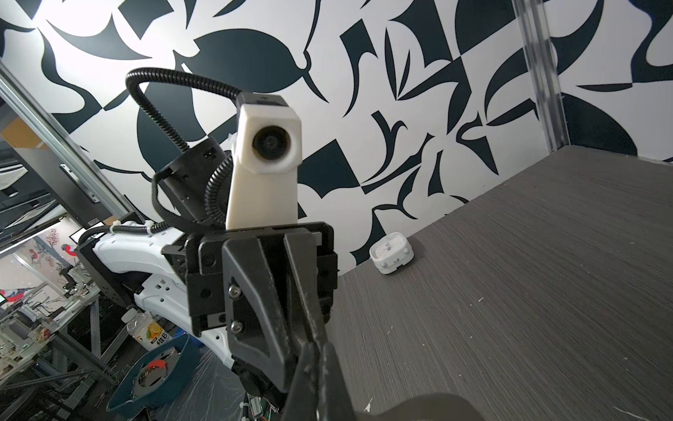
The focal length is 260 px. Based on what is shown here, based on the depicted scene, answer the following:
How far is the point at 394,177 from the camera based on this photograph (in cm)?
69.9

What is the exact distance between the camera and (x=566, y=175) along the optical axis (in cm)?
57.7

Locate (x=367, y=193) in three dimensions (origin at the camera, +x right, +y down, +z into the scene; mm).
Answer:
(80, -42, 706)

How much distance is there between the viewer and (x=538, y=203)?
1.829ft

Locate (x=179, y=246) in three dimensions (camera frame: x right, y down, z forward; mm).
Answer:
(-185, 39, 293)

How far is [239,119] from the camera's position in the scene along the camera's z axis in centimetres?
13.6

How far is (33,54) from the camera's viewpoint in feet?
1.65

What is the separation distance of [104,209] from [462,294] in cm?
89.0

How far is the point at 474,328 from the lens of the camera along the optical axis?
1.384 ft

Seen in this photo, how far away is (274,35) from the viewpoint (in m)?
0.55

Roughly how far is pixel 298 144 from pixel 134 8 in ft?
2.08

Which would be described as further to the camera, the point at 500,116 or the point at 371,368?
the point at 500,116

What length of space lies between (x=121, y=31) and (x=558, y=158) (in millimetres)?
987

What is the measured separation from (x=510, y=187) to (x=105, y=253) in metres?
0.80

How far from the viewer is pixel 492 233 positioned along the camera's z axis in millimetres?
553

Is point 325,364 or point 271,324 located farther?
point 271,324

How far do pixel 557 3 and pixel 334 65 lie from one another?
44.5 centimetres

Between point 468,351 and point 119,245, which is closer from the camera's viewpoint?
point 119,245

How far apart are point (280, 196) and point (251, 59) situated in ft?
1.69

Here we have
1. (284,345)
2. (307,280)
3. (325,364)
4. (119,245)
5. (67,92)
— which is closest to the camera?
(325,364)

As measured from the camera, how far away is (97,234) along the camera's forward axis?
0.37 m

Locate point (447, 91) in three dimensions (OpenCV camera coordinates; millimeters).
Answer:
(259, -265, 633)

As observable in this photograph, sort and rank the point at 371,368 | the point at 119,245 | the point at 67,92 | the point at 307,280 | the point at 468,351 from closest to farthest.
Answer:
the point at 307,280 → the point at 119,245 → the point at 468,351 → the point at 371,368 → the point at 67,92
